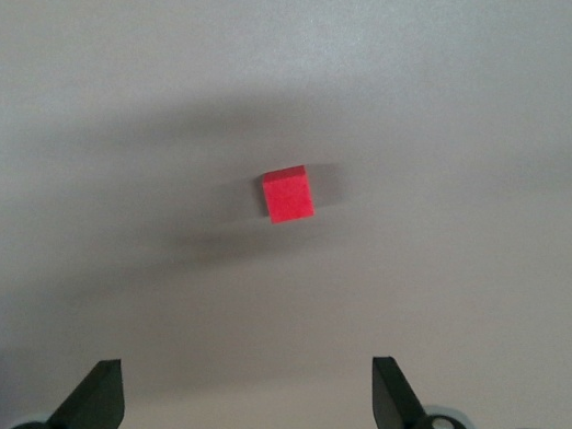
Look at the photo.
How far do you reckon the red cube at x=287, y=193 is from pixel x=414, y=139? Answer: 11.7 cm.
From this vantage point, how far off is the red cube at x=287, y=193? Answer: 33.5 cm.
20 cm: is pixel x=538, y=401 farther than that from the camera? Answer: Yes.
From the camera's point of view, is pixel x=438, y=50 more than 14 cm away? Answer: Yes.
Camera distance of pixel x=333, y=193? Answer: 36.9 cm.
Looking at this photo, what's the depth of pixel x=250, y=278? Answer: 39.2 cm.
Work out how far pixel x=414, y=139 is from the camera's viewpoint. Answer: 35.5 cm.
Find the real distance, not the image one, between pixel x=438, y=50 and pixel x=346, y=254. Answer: 18.5 cm.
